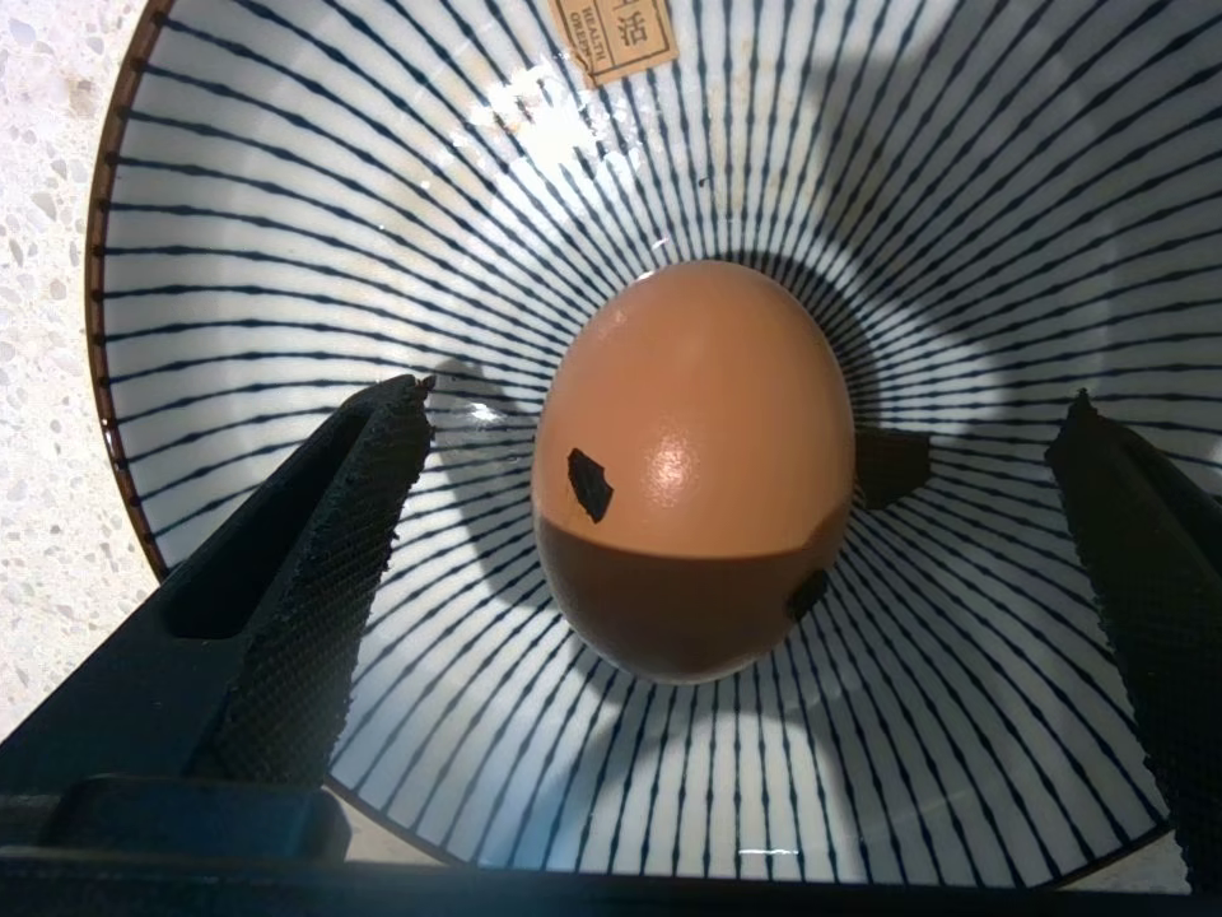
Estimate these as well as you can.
What's the grasp width for the pinkish-brown egg at (x=696, y=473)? about 39 mm
Which has the larger distance to the camera, the blue-and-white striped dish at (x=989, y=167) or the pinkish-brown egg at (x=696, y=473)? the blue-and-white striped dish
